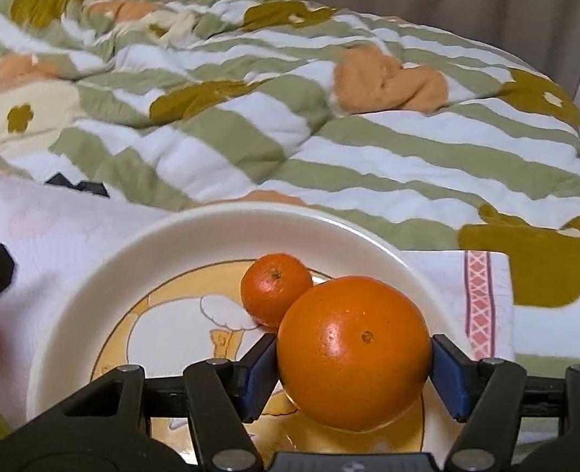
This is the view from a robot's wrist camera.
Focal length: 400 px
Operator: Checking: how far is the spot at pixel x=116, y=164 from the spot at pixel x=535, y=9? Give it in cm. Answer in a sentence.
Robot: The spot at pixel x=116, y=164 and the spot at pixel x=535, y=9 sit about 116.8 centimetres from each other.
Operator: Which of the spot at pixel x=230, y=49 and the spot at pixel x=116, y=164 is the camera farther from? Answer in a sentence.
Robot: Comparing how far the spot at pixel x=230, y=49 and the spot at pixel x=116, y=164 are from the camera, the farther is the spot at pixel x=230, y=49.
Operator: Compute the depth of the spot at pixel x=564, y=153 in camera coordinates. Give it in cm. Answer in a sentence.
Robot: From the viewpoint of this photo, the spot at pixel x=564, y=153 is 57.0 centimetres away.
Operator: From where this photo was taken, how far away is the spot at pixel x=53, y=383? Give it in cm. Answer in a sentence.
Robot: The spot at pixel x=53, y=383 has a depth from the camera of 15.7 centimetres.
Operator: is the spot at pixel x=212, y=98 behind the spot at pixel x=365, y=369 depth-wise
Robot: yes
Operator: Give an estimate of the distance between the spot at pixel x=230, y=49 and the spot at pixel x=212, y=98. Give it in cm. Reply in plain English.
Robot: Straight-line distance, the spot at pixel x=230, y=49 to the spot at pixel x=212, y=98: 24.1 centimetres.
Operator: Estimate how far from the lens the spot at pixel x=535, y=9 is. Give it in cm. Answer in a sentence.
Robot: The spot at pixel x=535, y=9 lies at roughly 90.9 centimetres from the camera.
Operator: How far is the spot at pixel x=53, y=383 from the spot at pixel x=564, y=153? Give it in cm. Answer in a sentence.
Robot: A string stretched from the spot at pixel x=53, y=383 to the spot at pixel x=564, y=153 would measure 73.6 centimetres.
